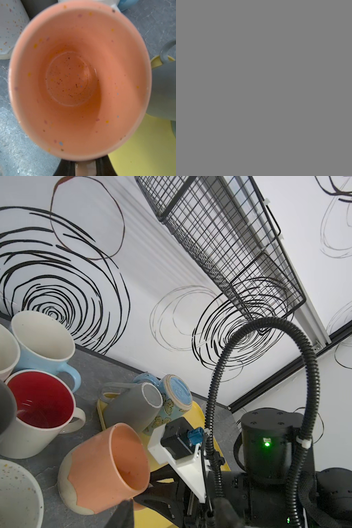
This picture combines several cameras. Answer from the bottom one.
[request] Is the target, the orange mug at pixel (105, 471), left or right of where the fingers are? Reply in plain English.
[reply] For the orange mug at pixel (105, 471), it's left.
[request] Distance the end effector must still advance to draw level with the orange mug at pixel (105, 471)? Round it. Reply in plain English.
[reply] 5 inches more.
